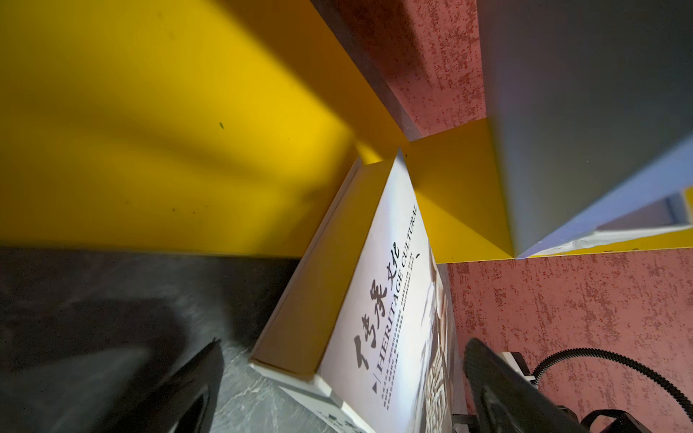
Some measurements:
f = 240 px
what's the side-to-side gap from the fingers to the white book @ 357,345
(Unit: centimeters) Looks like 0.7 cm to the right.
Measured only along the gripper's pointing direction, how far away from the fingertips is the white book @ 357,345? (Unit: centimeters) Something like 1.7 cm.
